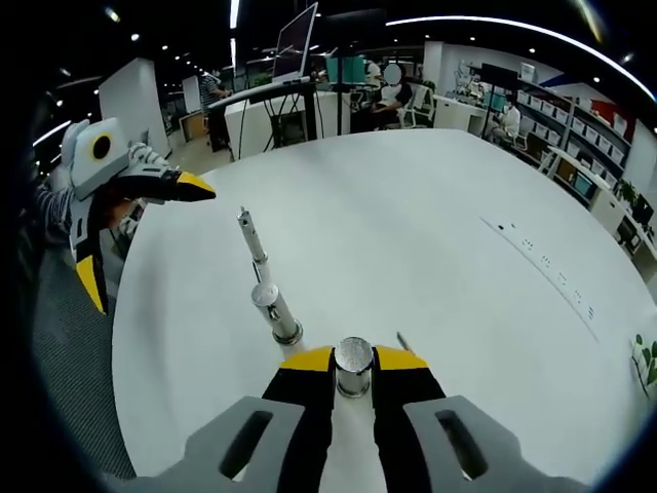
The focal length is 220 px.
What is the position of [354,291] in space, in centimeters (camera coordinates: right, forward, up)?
(1.2, 20.6, -3.8)

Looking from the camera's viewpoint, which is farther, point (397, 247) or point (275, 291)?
point (397, 247)

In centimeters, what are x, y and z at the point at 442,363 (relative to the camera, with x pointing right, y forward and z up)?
(8.5, 15.1, -9.4)

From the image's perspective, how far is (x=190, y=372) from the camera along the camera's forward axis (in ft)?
0.45

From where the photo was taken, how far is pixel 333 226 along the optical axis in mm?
273

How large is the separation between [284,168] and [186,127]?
494.1cm

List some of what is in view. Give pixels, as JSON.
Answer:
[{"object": "thin wire cotter pin", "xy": [402, 340]}]

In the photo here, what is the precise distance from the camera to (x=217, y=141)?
2748 millimetres

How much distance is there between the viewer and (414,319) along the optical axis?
0.599 feet

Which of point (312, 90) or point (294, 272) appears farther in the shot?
point (312, 90)

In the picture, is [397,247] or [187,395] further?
[397,247]

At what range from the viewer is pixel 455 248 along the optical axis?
0.24 metres

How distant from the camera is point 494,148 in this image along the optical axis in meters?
0.62

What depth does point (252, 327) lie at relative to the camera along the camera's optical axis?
177 mm

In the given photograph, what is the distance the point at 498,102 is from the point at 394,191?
363.5 cm

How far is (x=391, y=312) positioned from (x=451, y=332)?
2.36 inches

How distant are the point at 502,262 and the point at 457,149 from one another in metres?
0.46

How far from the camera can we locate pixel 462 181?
37.9 cm
